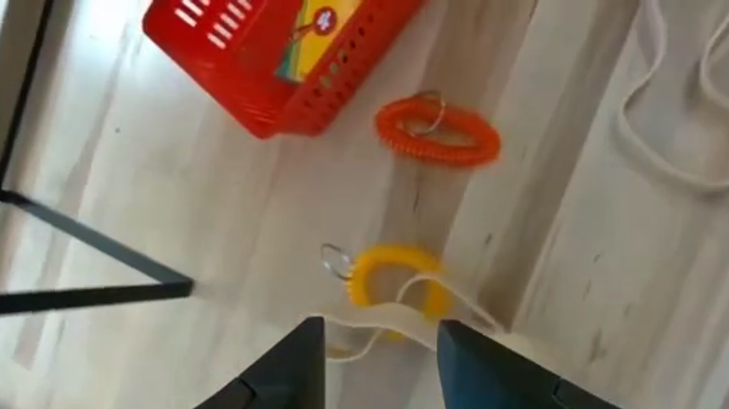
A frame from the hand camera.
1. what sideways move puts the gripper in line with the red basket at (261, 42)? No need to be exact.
57mm to the left.
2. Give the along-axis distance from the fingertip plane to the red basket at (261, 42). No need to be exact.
223mm.
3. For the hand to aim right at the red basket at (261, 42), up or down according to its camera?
Up.
